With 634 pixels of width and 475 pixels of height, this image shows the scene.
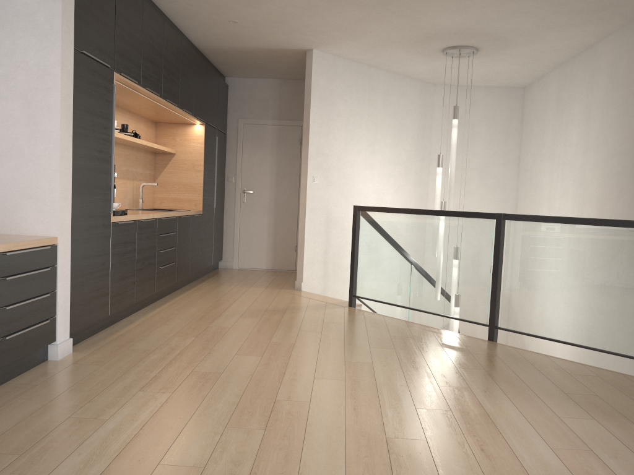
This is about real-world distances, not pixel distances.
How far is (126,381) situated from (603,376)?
2908 millimetres

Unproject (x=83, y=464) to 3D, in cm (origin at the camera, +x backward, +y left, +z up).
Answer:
(-208, 89, -86)

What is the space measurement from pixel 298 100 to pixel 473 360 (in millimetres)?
5006

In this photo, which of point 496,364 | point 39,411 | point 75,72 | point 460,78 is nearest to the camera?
point 39,411

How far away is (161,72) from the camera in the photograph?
4.94 meters

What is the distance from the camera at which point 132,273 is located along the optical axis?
448cm

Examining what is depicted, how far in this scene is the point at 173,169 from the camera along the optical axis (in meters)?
6.60

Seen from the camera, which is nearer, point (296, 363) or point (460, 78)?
point (296, 363)

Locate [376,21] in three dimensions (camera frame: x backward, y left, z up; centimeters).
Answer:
(-504, -54, 199)

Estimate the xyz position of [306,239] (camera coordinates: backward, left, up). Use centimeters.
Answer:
(-623, 12, -2)

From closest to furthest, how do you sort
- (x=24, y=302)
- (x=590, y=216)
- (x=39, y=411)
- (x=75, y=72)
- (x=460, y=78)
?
(x=39, y=411) < (x=24, y=302) < (x=75, y=72) < (x=590, y=216) < (x=460, y=78)

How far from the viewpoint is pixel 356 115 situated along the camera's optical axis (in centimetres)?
661

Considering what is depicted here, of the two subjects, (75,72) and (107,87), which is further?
(107,87)

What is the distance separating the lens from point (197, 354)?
3572mm

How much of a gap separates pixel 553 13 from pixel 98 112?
374cm

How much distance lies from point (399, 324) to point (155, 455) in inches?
114

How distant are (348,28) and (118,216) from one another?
281cm

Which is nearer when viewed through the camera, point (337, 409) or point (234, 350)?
point (337, 409)

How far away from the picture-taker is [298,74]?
24.1 ft

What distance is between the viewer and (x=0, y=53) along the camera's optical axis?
10.6 feet

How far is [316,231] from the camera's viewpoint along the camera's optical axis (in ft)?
20.7

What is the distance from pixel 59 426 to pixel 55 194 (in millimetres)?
1450

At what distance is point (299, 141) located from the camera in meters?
7.73
